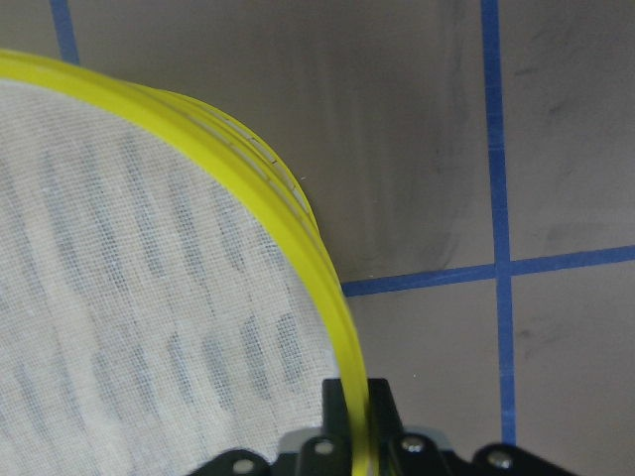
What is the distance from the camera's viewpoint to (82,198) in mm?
153

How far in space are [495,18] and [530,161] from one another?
0.086 meters

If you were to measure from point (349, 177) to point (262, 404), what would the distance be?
15.5 centimetres

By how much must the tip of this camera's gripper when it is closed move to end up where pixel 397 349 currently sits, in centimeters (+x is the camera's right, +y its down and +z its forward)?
(3.8, 1.6, 14.5)

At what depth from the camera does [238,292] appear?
16.0 centimetres

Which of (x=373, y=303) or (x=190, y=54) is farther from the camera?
(x=373, y=303)

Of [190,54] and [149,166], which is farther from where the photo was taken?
[190,54]

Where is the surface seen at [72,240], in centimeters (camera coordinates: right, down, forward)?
(-8.6, 0.2, 15.8)

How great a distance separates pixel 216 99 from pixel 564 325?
26.5cm

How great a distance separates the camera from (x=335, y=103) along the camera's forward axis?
0.271 m

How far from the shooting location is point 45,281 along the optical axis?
0.161m

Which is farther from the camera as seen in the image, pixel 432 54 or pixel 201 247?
pixel 432 54

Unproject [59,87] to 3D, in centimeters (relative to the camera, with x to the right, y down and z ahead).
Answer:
(-5.1, -2.8, 8.8)

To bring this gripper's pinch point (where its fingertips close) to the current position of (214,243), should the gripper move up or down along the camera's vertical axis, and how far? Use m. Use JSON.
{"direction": "up", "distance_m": 0.057}

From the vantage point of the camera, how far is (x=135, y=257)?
0.159 metres

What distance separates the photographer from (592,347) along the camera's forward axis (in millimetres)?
308

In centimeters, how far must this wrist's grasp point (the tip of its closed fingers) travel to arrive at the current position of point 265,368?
3.4

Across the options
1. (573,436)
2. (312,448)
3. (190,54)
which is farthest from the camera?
(573,436)

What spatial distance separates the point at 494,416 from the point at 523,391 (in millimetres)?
26

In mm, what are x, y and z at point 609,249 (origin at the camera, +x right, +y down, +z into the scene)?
(184, 9, 295)

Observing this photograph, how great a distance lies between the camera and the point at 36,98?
0.139 meters

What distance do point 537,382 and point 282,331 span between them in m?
0.232

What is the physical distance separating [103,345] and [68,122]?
0.080 m

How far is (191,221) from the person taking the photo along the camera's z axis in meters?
0.155

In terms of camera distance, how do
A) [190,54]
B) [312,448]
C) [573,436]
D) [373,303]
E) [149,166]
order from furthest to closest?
[573,436] → [373,303] → [190,54] → [149,166] → [312,448]

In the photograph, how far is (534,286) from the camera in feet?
0.978

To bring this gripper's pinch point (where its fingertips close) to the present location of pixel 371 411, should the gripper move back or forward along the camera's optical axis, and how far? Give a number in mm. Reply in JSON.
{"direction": "back", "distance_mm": 21}
